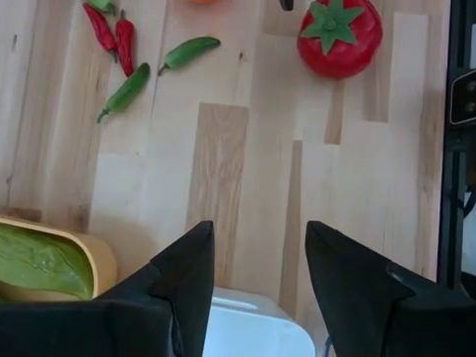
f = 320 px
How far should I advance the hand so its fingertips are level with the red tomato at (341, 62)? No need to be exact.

17 centimetres

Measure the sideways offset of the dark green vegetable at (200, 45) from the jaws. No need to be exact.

left: 4 centimetres

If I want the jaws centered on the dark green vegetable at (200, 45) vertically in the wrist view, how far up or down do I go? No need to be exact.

up: 7 centimetres

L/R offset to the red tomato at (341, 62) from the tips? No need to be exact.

right: 8 centimetres

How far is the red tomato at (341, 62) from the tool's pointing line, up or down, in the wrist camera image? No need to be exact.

up: 6 centimetres

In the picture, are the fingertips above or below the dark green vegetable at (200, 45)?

below

